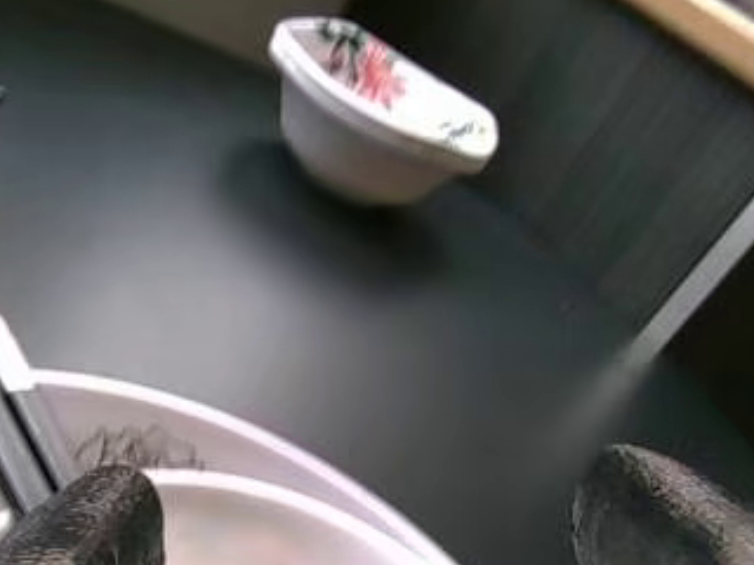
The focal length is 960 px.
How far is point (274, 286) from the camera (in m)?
0.399
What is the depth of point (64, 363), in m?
0.293
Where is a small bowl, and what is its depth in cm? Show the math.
Position in the image: (378, 130)
Edge pixels: (273, 62), (451, 177)
Span in pixels = sqrt((451 - 273)^2 + (177 - 62)^2) = 212 px
Actual span ≈ 10.4 cm
Distance from the camera = focal length * actual span / span in pixels = 960 * 10.4 / 212 = 47.1 cm
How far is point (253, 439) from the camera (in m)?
0.241
